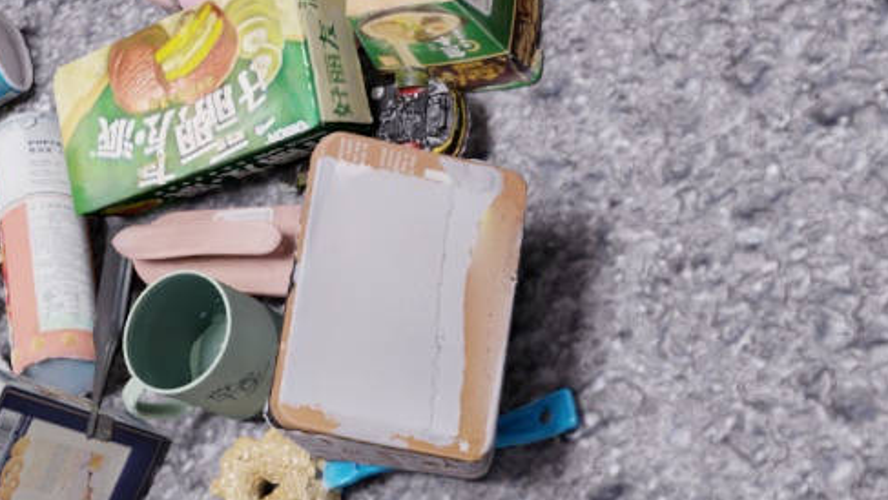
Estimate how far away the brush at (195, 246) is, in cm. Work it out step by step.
Edge pixels: (111, 242), (297, 242)
Real size across the line of sight ≈ 13.0 cm
Apparent size = 297 - 111 = 186 px
Focal length ≈ 1670 px
Depth = focal length · real size / apparent size = 1670 · 13.0 / 186 = 116.7 cm
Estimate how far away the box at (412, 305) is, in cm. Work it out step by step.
Edge pixels: (425, 150), (373, 464)
Real size across the line of sight ≈ 19.0 cm
Apparent size = √((425 - 373)² + (464 - 150)²) = 318 px
Depth = focal length · real size / apparent size = 1670 · 19.0 / 318 = 99.8 cm
